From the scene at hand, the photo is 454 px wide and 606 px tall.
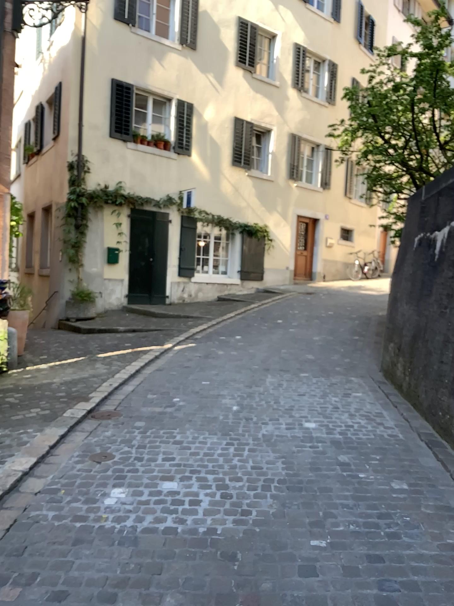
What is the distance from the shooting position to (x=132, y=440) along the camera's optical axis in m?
3.78

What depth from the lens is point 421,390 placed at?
15.1 feet

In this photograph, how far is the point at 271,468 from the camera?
331 cm

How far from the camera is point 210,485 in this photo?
3051mm

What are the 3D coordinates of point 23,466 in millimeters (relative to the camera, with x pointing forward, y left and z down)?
(3178, 1280, 1033)

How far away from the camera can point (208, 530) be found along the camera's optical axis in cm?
256

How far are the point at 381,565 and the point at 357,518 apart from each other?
402 mm

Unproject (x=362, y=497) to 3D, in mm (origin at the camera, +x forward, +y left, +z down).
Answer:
(2936, -774, 1132)

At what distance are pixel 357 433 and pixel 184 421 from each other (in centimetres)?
140

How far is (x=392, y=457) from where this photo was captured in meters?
3.54

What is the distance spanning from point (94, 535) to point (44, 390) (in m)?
2.66

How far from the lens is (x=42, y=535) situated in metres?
2.50

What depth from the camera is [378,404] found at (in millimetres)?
4762

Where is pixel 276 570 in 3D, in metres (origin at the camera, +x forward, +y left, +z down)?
(2.25, -0.22, 1.19)

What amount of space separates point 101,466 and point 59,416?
1087 millimetres

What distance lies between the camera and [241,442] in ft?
12.4
